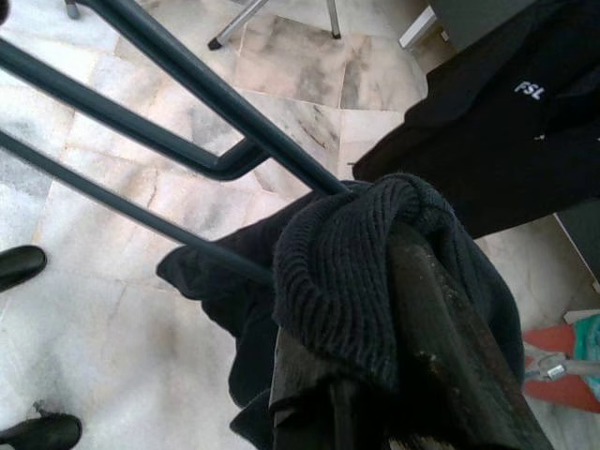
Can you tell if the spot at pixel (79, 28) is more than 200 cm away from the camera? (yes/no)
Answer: no
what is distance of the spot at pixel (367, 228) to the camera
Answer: 6.9 cm
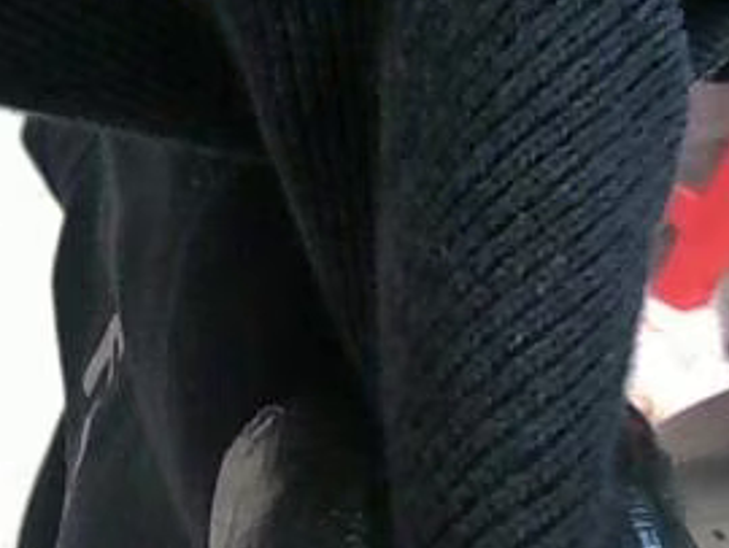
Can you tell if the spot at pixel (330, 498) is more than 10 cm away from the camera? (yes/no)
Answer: no
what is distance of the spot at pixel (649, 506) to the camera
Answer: 6.4 cm
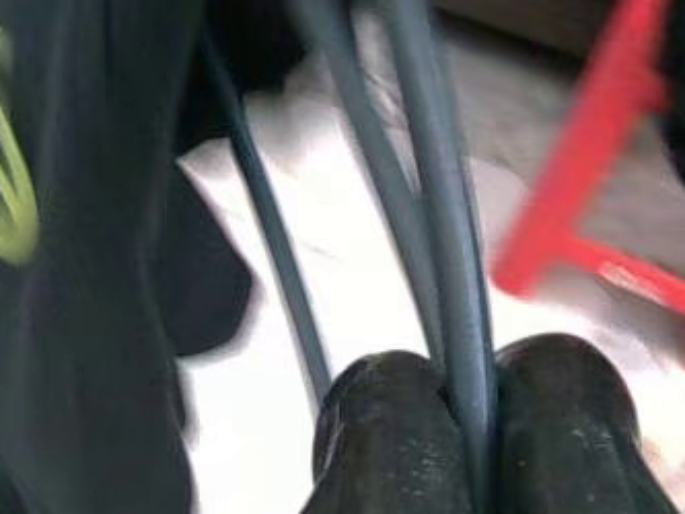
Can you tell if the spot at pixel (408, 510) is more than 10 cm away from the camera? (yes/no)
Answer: no
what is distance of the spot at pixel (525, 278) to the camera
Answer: 105.1 cm
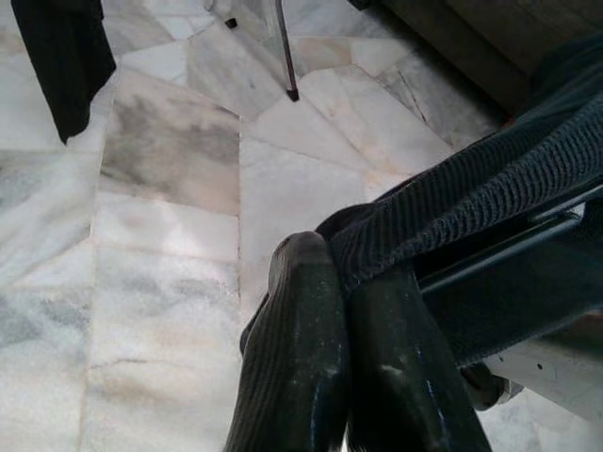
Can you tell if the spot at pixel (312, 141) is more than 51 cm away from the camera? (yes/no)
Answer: yes
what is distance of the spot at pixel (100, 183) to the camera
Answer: 82.0 cm
